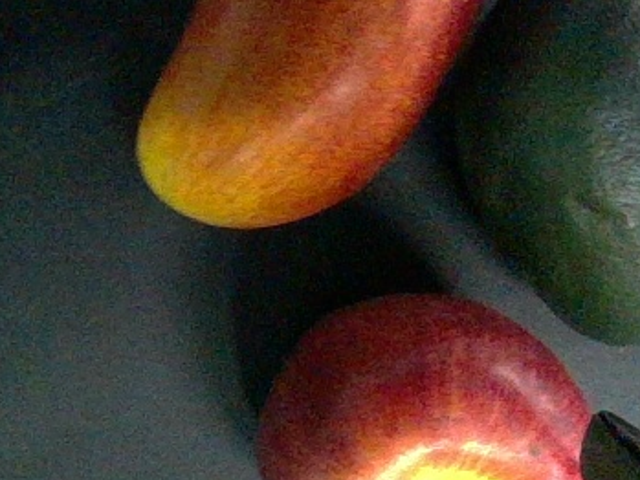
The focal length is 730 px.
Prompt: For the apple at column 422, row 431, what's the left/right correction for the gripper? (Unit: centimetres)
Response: 3.1 centimetres to the right

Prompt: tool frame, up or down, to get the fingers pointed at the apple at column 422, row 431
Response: down

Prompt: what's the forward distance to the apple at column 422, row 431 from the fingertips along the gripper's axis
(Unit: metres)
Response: 0.030 metres

